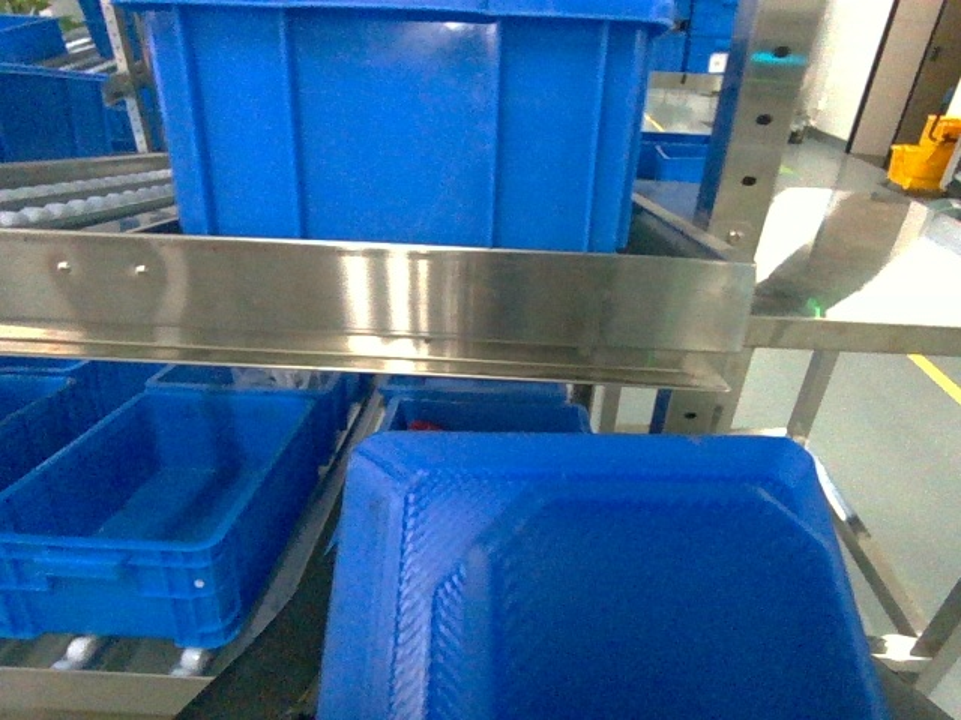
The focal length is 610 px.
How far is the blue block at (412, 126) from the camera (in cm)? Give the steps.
Physical size ≈ 31.3 cm
Opposite edges: (167, 126), (637, 126)
Apparent size = 637 - 167 = 470 px
Distance from the camera = focal length * physical size / apparent size = 610 * 31.3 / 470 = 40.6 cm
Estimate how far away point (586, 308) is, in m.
0.436
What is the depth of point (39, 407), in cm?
102.2
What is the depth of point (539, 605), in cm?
6.6
